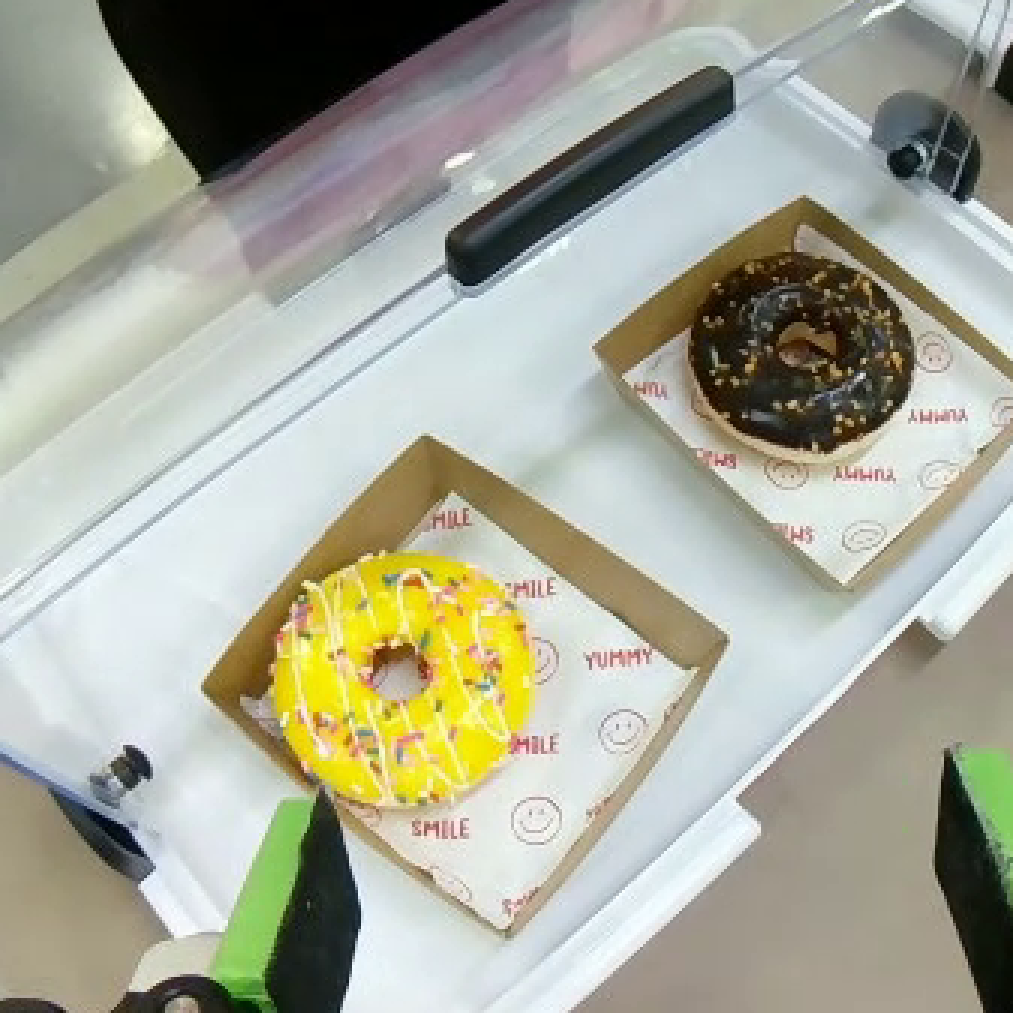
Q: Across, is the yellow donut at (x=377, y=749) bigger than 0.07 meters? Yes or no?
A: Yes
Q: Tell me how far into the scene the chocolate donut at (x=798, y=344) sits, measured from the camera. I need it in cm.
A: 43.7
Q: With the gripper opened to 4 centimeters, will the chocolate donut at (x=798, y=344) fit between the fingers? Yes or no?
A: No
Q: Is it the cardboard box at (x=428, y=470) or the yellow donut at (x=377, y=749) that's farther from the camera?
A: cardboard box
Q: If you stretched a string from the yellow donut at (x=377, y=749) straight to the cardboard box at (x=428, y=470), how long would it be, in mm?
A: 112
